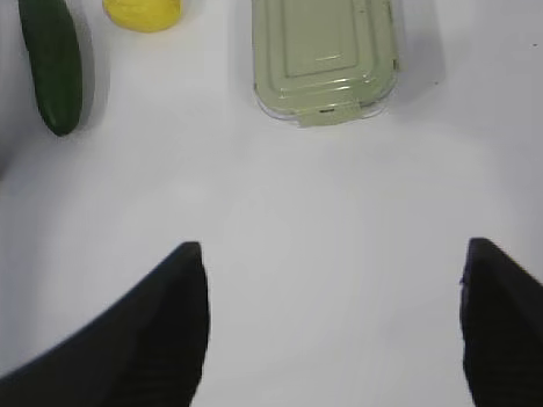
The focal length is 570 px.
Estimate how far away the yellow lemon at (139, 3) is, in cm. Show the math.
Actual size ≈ 6.5 cm
Opposite edges: (103, 3), (180, 3)
Size in pixels = 180 - 103 = 77 px
Depth = focal length * actual size / size in pixels = 570 * 6.5 / 77 = 48.1 cm
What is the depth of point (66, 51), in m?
0.492
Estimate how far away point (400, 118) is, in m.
0.446
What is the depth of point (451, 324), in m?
0.386
